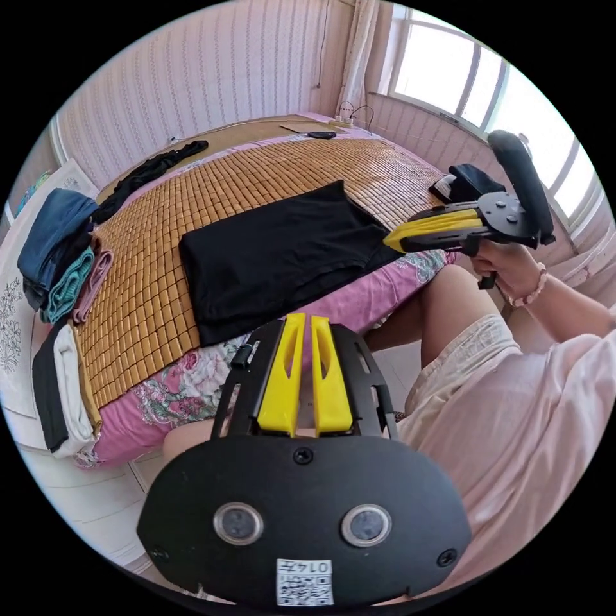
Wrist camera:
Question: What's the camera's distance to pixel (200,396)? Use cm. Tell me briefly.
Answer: About 29.3 centimeters.

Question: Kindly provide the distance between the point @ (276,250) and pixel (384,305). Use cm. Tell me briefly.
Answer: 29.1 centimeters

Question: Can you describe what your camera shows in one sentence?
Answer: A person in a light pink top sits beside a bed holding a yellow-tipped gripper near a black garment spread on a woven mat, with other folded clothes nearby.

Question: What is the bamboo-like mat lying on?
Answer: The mat is lying on the bed, over a pink floral cover.

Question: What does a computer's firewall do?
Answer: Filters network traffic

